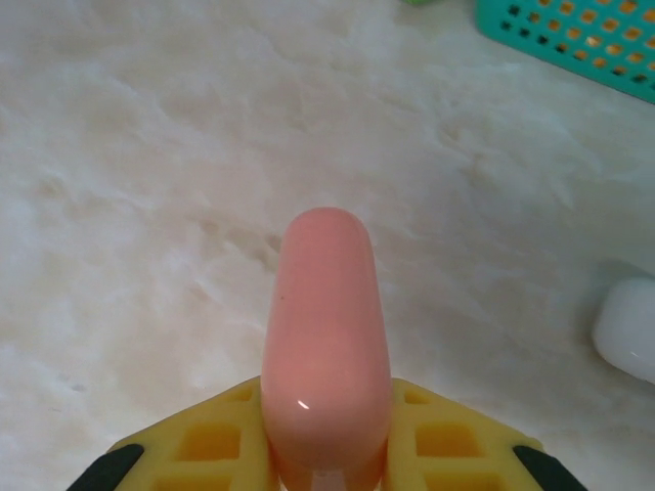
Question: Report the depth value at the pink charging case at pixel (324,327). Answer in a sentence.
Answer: It's roughly 73 millimeters from the lens.

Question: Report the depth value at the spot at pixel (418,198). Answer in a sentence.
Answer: It's roughly 217 millimeters from the lens.

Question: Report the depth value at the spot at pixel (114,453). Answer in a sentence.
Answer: It's roughly 61 millimeters from the lens.

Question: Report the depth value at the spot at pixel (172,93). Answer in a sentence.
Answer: It's roughly 237 millimeters from the lens.

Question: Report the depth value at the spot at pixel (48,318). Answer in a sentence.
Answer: It's roughly 207 millimeters from the lens.

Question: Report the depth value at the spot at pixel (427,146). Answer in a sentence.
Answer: It's roughly 225 millimeters from the lens.

